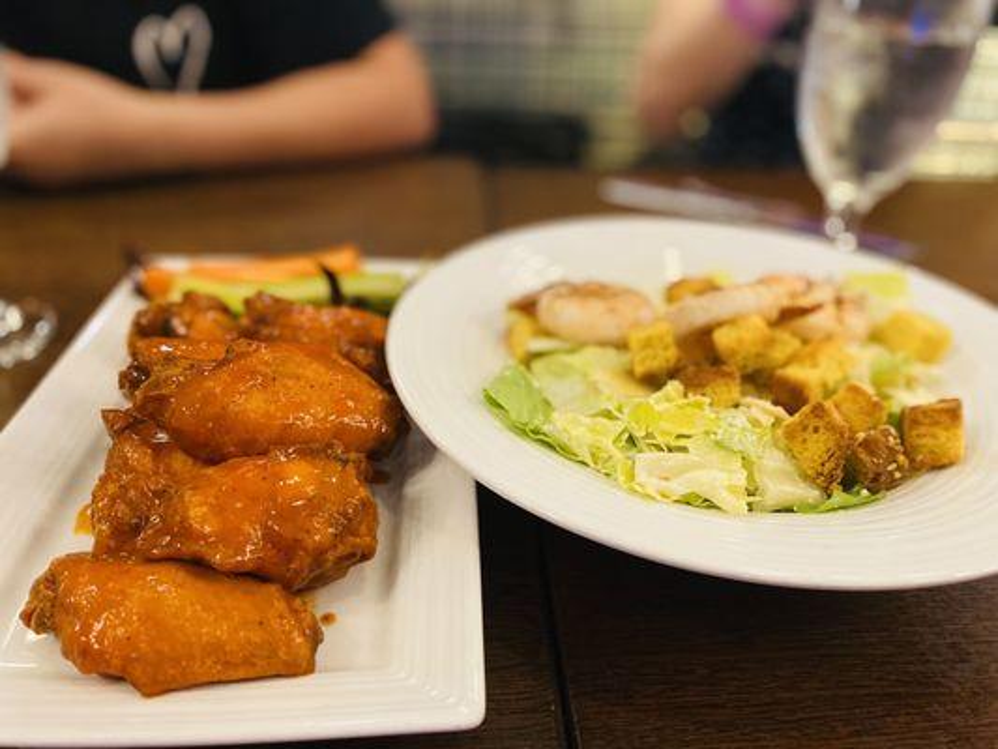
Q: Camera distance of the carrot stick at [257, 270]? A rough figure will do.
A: approximately 59 centimetres
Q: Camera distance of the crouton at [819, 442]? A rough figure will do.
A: approximately 44 centimetres
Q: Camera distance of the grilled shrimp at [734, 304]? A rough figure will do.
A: approximately 48 centimetres
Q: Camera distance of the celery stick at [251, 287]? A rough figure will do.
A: approximately 56 centimetres
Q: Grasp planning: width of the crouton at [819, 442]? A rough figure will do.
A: approximately 2 centimetres
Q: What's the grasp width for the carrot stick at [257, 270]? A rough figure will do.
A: approximately 1 centimetre
